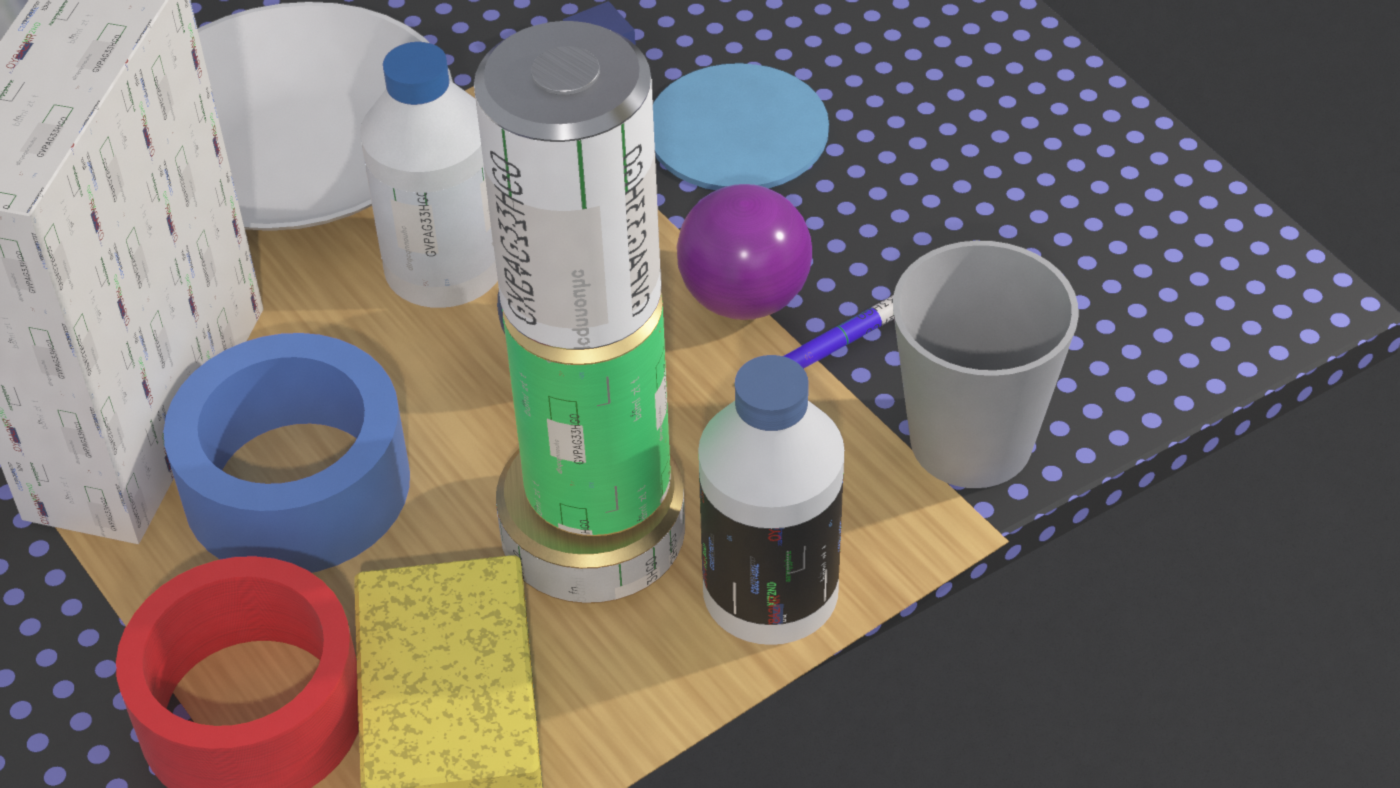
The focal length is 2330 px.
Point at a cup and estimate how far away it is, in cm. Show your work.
Position in the image: (980, 330)
Edge pixels: (976, 241), (1008, 479)
Span in pixels = √((1008 - 976)² + (479 - 241)²) = 240 px
Actual span ≈ 11.2 cm
Depth = focal length · actual span / span in pixels = 2330 · 11.2 / 240 = 108.7 cm
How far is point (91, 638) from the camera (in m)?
1.043
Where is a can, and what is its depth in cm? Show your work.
Position in the image: (593, 429)
Edge pixels: (517, 427), (667, 409)
Span in pixels = √((667 - 517)² + (427 - 409)²) = 151 px
Actual span ≈ 6.4 cm
Depth = focal length · actual span / span in pixels = 2330 · 6.4 / 151 = 98.8 cm
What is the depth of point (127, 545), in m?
1.076
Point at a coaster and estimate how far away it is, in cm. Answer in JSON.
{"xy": [739, 126], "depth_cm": 125.1}
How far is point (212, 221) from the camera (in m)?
1.090
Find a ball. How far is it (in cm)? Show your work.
Position in the image: (744, 251)
Edge pixels: (744, 184), (744, 319)
Span in pixels = 319 - 184 = 135 px
Actual span ≈ 6.5 cm
Depth = focal length · actual span / span in pixels = 2330 · 6.5 / 135 = 112.2 cm
